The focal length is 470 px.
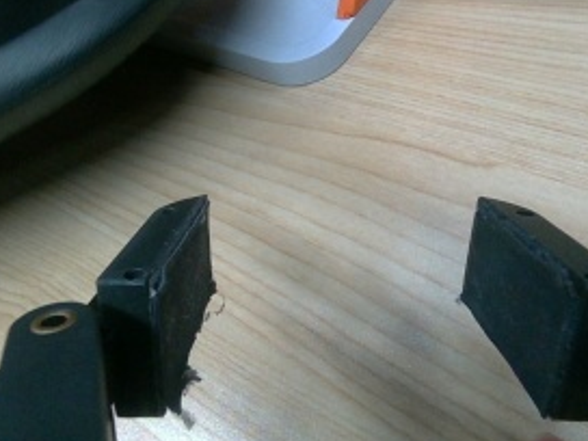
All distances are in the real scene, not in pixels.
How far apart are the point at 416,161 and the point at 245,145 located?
6.4 cm

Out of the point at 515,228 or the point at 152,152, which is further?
the point at 152,152

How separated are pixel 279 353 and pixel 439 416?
1.78 inches

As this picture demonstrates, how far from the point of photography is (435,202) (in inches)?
5.75

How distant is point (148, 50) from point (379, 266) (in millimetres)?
162

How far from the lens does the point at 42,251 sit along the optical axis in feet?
0.586

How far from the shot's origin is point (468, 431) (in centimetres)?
11.4

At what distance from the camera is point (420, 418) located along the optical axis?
0.386 feet

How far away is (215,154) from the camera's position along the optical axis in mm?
181

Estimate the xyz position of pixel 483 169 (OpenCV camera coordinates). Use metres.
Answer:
(0.060, -0.016, 0.148)

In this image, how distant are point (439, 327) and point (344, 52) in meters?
0.113

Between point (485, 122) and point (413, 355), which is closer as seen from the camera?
point (413, 355)

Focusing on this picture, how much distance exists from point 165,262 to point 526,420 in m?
0.093

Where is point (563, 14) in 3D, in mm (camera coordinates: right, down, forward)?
(99, -76, 171)

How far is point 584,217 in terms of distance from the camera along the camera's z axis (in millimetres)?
132

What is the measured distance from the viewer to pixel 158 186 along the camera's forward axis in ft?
0.589

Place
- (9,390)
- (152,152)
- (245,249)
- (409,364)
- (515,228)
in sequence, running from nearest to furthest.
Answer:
(9,390) < (515,228) < (409,364) < (245,249) < (152,152)

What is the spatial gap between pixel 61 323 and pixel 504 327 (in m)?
0.074

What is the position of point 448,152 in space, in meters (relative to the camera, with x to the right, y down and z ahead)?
(0.051, -0.022, 0.154)

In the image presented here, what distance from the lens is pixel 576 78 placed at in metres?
0.156

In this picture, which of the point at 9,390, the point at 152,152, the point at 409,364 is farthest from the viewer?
the point at 152,152

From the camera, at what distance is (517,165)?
0.477ft
